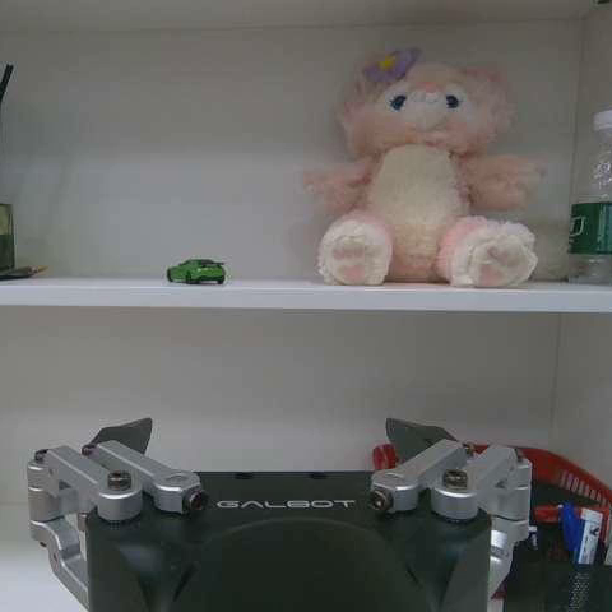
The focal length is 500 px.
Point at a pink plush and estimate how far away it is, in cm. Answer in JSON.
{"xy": [422, 121], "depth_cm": 53.7}
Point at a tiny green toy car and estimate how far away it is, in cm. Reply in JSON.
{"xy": [195, 270], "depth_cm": 48.7}
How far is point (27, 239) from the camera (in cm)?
70.0
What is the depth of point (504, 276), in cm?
45.1
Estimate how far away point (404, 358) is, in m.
0.687
